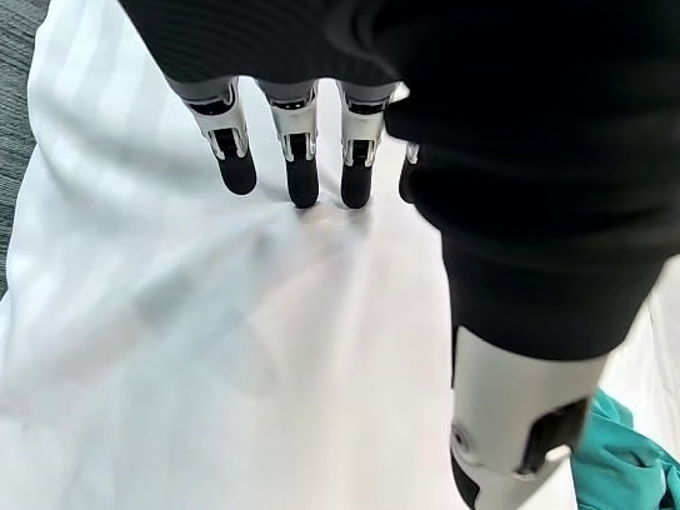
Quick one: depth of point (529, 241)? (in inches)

2.0 inches.

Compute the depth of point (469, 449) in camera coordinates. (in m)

0.079 meters.

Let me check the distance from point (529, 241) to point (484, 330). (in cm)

2.0 centimeters.

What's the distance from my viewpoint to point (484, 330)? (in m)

0.065 meters.

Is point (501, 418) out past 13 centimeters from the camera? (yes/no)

No.

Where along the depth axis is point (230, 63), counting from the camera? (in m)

0.084 meters.

